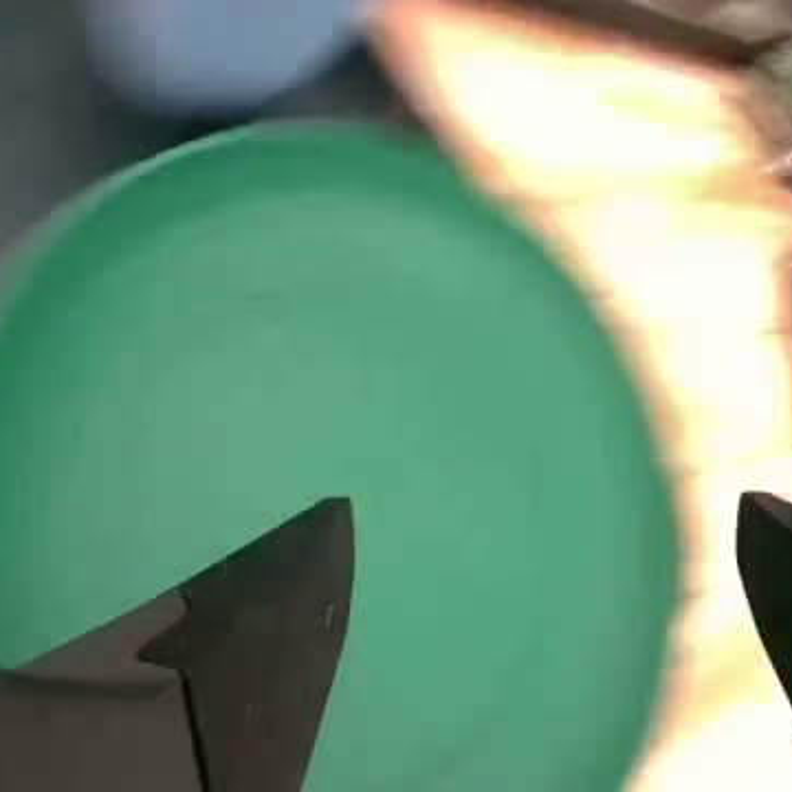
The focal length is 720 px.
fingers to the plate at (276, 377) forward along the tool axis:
12 centimeters
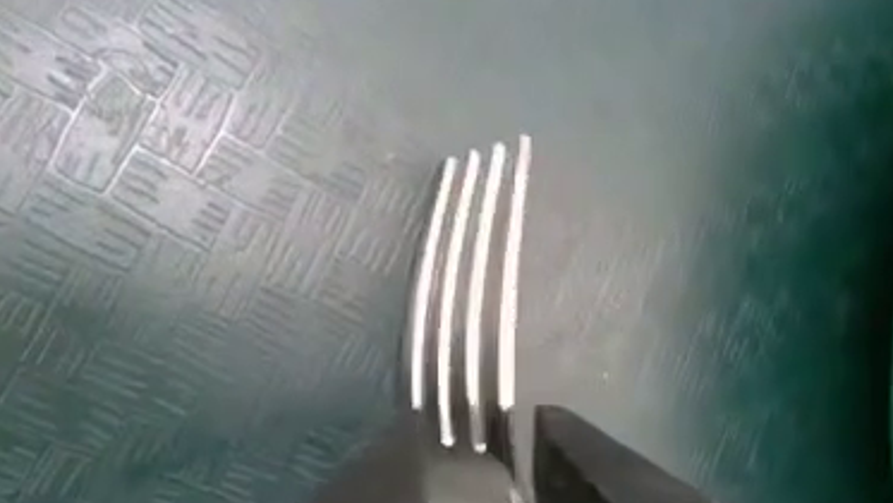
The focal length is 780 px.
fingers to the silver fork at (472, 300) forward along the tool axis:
2 centimeters
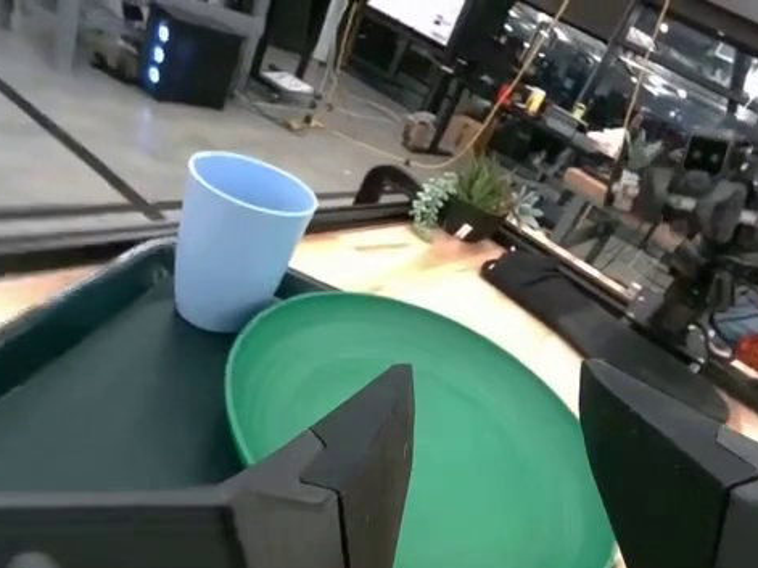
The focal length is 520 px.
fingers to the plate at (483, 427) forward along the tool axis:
23 centimeters
